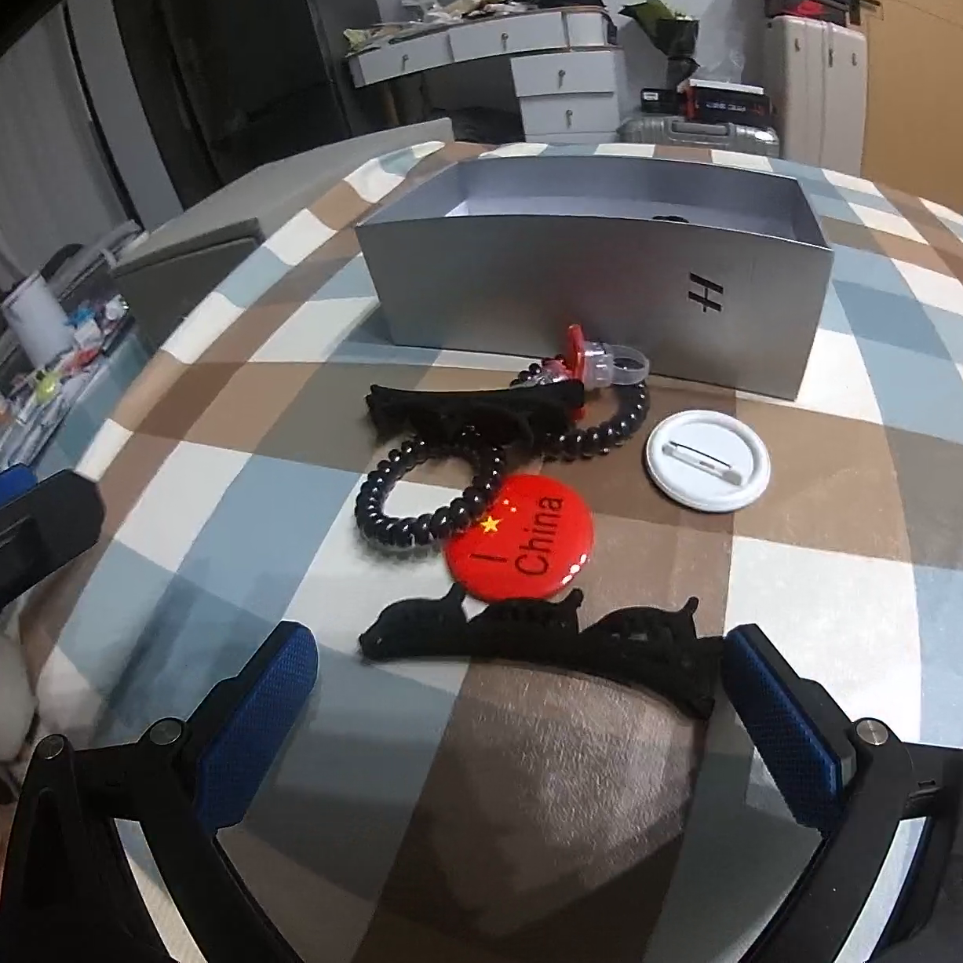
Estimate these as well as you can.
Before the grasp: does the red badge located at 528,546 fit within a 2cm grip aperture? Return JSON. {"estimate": false}
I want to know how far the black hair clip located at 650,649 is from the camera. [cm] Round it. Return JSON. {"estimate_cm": 11}
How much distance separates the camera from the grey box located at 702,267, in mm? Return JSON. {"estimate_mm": 139}
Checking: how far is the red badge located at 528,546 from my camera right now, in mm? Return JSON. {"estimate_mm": 133}
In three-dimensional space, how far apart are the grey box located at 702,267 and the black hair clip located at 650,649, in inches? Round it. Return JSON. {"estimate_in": 5}
